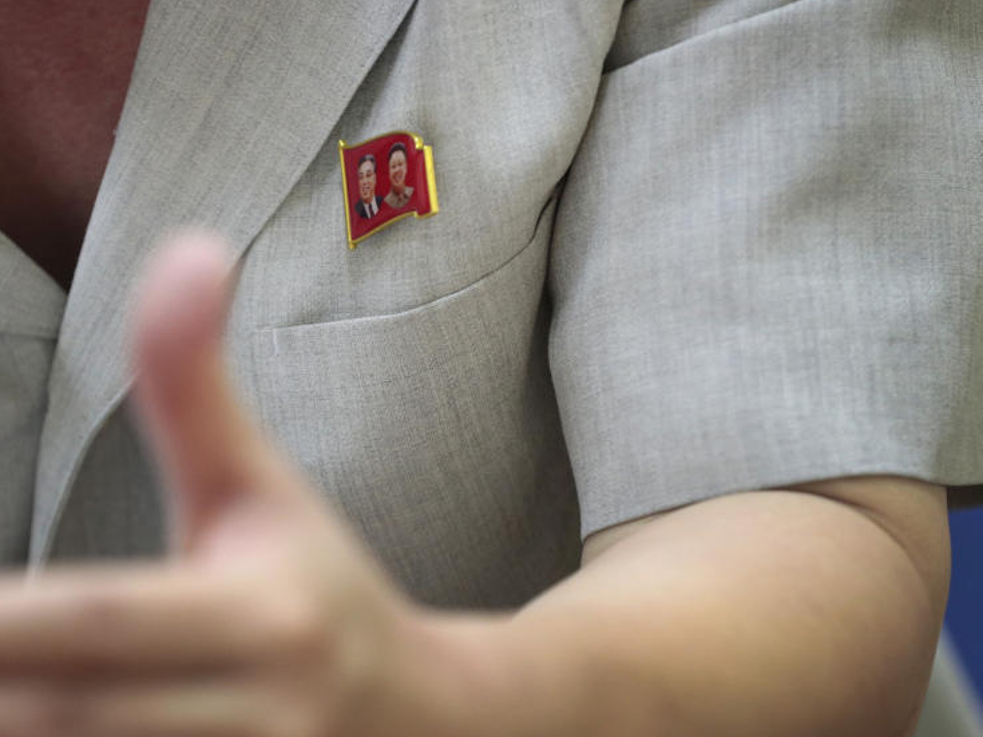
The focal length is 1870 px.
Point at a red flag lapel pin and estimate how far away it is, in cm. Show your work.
Pixel: (385, 182)
Opposite edges: (345, 236), (421, 142)
Size in pixels = √((421 - 345)² + (236 - 142)²) = 121 px
Actual size ≈ 2.7 cm
Distance from the camera = focal length × actual size / size in pixels = 1870 × 2.7 / 121 = 41.7 cm
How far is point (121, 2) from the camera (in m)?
0.46
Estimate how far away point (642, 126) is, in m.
0.40
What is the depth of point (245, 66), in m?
0.43
